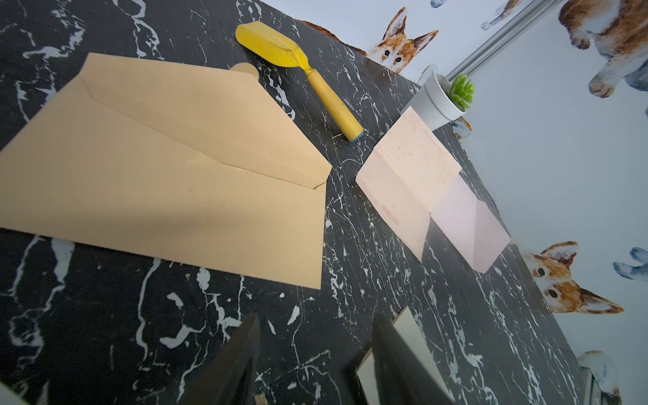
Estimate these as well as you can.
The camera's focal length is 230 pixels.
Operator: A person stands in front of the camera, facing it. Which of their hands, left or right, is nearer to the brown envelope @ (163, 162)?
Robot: Right
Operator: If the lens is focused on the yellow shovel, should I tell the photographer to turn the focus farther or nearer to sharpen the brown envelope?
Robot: Nearer
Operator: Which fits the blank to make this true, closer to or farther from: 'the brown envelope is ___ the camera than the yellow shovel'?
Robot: Closer to
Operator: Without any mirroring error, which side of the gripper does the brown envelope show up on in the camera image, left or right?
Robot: Left
